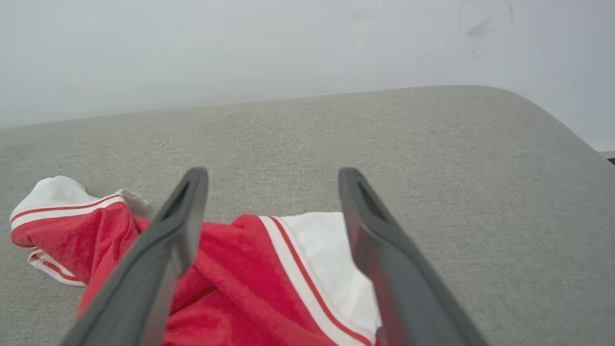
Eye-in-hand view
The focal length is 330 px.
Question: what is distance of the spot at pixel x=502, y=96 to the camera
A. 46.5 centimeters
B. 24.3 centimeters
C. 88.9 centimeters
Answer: A

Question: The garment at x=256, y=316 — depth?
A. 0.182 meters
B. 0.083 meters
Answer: A

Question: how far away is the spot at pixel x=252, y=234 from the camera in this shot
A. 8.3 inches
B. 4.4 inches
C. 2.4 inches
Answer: A

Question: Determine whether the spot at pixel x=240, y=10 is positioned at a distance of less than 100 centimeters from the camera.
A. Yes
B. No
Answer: A

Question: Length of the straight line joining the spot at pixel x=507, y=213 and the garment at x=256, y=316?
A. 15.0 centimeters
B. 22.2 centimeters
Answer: B

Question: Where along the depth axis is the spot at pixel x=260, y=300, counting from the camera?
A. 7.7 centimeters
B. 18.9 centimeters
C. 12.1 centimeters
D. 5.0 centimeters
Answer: B

